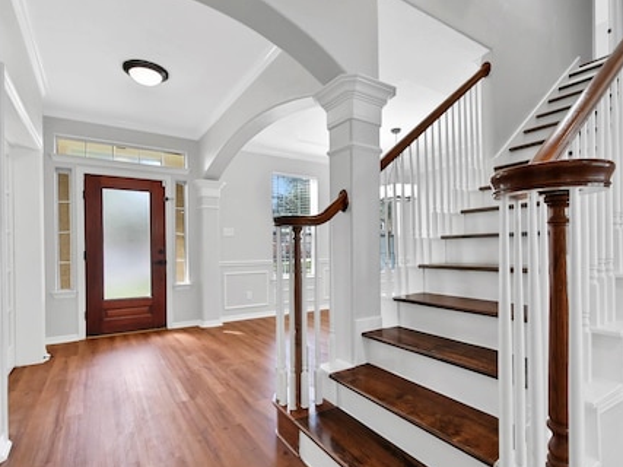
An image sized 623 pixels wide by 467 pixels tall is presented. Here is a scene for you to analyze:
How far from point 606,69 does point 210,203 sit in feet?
14.4

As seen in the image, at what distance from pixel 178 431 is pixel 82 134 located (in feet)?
12.5

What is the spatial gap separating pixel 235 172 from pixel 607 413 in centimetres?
508

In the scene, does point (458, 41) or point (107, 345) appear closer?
point (458, 41)

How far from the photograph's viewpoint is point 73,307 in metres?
4.27

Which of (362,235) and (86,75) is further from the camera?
(86,75)

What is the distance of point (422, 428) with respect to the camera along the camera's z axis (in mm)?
1312

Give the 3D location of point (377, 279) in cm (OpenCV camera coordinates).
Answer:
(38, 27, 208)

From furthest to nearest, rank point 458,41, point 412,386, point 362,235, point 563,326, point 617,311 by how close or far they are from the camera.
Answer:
point 458,41 → point 362,235 → point 412,386 → point 617,311 → point 563,326

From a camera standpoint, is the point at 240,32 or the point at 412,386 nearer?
the point at 412,386

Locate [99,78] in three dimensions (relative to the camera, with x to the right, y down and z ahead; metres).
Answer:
(-1.94, -1.41, 3.57)

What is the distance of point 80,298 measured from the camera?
4.29m

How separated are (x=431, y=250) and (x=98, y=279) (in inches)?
153

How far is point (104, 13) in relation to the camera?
8.87 feet

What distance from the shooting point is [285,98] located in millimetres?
3225

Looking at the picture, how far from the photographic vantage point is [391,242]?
96.2 inches

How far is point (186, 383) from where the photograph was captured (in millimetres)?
2802

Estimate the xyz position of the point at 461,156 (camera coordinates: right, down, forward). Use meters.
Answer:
(1.11, -0.55, 2.71)

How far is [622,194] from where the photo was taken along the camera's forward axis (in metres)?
1.42

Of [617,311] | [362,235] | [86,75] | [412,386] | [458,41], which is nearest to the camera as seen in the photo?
[617,311]

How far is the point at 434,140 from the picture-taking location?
265 cm

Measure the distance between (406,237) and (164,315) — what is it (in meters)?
3.65

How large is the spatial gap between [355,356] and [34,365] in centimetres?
313
